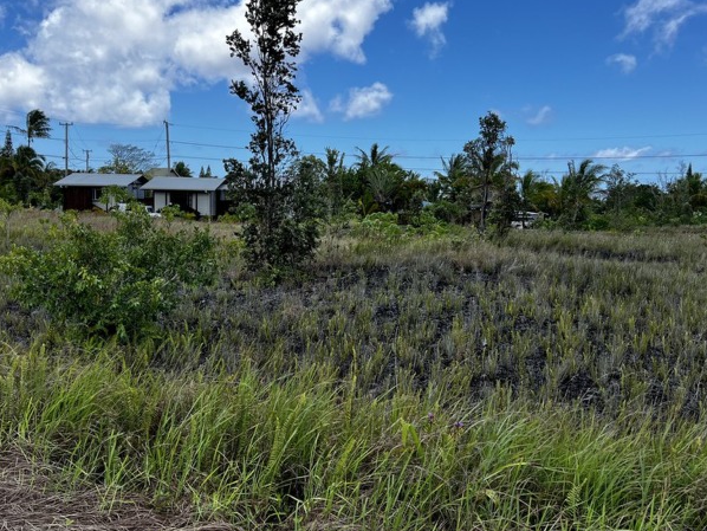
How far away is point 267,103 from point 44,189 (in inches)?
1549

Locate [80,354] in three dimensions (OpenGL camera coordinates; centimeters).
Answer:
(-236, -77, -482)

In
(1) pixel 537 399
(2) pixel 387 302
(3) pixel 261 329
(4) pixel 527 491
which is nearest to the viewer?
(4) pixel 527 491

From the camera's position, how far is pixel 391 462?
2.77m

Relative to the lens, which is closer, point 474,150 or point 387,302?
point 387,302

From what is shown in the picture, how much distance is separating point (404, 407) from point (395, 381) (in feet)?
4.48

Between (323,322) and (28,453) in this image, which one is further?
(323,322)

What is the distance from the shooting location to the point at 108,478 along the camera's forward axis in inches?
103

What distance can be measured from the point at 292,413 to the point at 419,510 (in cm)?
84

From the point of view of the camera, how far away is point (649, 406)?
452 cm

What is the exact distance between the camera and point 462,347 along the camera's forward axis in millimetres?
5513

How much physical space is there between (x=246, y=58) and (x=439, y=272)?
453cm

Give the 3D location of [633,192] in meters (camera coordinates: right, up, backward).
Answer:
(20.45, 5.40, -43.43)

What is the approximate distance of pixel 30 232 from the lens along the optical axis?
13686 mm

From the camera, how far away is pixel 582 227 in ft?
107

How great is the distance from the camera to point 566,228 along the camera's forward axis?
26402 millimetres

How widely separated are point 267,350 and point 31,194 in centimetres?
4057

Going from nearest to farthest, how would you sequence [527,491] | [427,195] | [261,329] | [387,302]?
[527,491]
[261,329]
[387,302]
[427,195]

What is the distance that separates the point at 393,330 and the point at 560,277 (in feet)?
12.4

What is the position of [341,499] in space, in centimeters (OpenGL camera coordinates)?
(-6, -106, -260)

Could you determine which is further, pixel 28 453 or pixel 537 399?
pixel 537 399

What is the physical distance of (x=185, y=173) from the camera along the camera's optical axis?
60.5 metres

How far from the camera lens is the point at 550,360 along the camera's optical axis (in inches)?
211
